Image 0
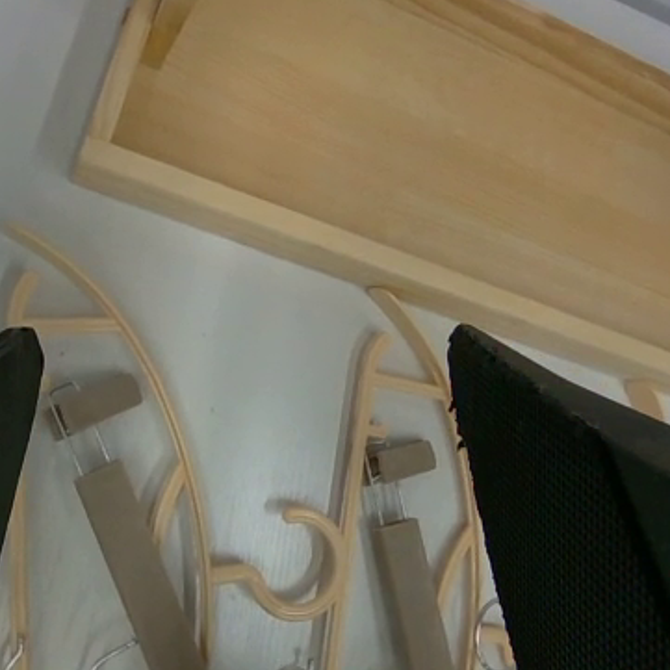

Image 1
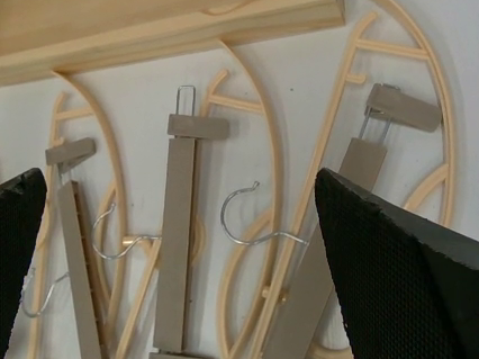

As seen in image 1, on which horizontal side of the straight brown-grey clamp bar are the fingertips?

left

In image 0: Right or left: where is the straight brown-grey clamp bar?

left

